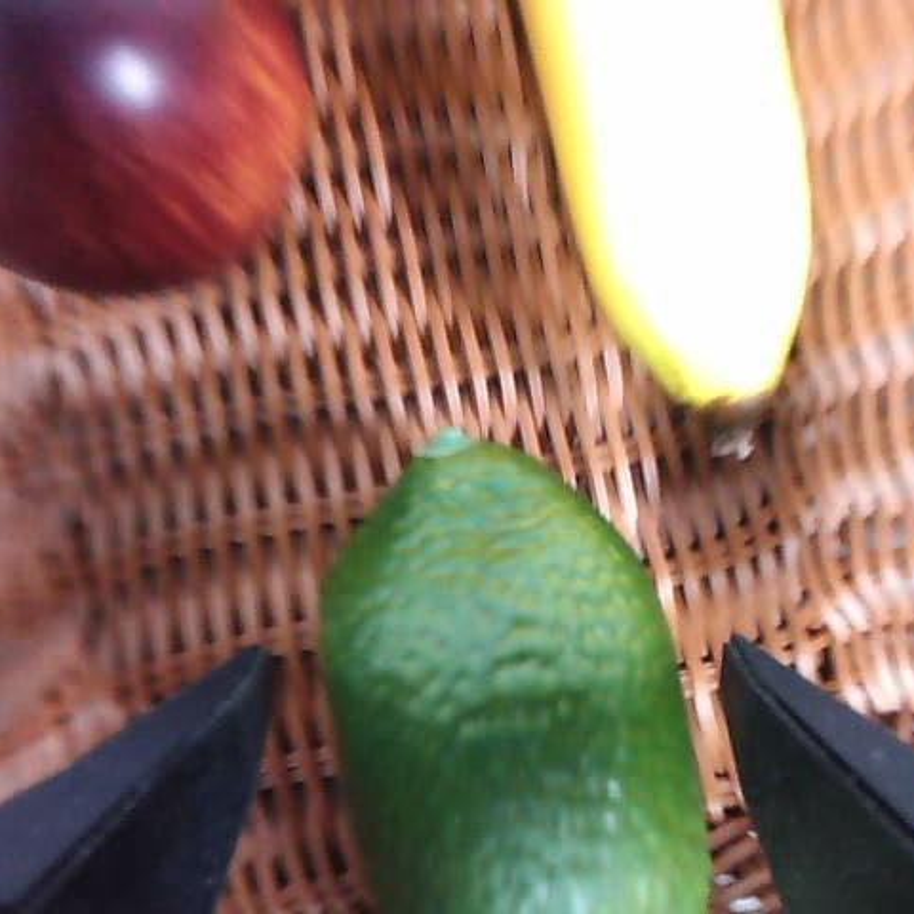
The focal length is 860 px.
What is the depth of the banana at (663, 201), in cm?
13.7
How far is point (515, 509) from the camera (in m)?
0.119
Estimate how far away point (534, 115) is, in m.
0.168
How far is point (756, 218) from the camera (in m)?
0.133
